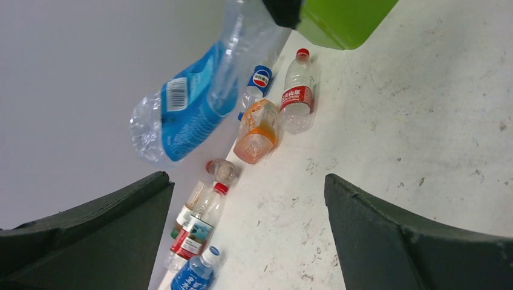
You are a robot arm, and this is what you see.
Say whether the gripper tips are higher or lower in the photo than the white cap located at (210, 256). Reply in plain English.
In the photo, the gripper tips appear higher than the white cap located at (210, 256).
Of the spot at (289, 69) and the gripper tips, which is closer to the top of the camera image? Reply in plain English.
The spot at (289, 69) is nearer the top of the camera image than the gripper tips.
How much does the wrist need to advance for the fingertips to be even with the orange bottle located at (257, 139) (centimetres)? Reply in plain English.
The approach depth from the fingertips to the orange bottle located at (257, 139) is about 29.9 centimetres.
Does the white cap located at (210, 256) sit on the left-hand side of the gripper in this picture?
Yes
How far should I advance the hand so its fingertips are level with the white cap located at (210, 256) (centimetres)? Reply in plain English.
Counting only the direction the gripper points, the white cap located at (210, 256) is ahead of the jaw tips by 8.0 centimetres.
